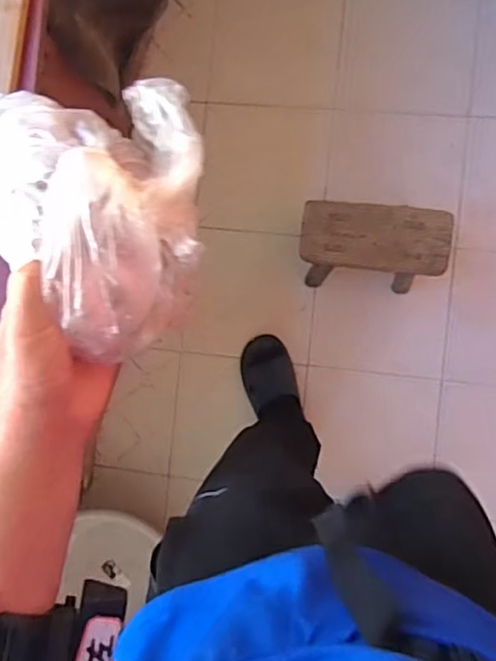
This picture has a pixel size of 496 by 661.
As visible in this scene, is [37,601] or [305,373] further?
[305,373]

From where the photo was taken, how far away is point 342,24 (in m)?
1.434

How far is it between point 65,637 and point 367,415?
115.7cm

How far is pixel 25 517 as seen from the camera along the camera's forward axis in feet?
1.173

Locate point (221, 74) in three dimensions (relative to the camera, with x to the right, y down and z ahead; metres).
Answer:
(-0.065, -0.622, 1.446)

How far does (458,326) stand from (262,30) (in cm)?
84.1

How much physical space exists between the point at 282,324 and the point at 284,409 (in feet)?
0.638

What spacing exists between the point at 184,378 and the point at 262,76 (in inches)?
29.54

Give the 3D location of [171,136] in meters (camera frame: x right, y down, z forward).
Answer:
(-0.047, -0.118, 0.362)

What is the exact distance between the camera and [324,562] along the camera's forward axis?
20.34 inches

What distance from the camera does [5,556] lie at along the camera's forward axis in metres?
0.348

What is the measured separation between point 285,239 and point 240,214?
0.118 metres

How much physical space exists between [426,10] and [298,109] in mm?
357

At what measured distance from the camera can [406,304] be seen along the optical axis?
144.1 centimetres

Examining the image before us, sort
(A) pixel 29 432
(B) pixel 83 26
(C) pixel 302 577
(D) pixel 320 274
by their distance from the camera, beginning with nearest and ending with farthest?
(A) pixel 29 432
(C) pixel 302 577
(B) pixel 83 26
(D) pixel 320 274

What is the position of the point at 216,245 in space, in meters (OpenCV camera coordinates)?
(-0.075, -0.197, 1.401)

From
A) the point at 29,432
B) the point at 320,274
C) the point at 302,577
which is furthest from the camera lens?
the point at 320,274

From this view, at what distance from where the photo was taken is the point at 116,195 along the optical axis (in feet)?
1.120

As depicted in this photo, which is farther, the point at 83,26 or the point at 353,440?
the point at 353,440

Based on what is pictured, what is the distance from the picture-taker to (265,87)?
145.2 centimetres

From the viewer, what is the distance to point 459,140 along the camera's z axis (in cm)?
142.7

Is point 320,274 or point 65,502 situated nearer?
point 65,502

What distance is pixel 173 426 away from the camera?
4.789 ft
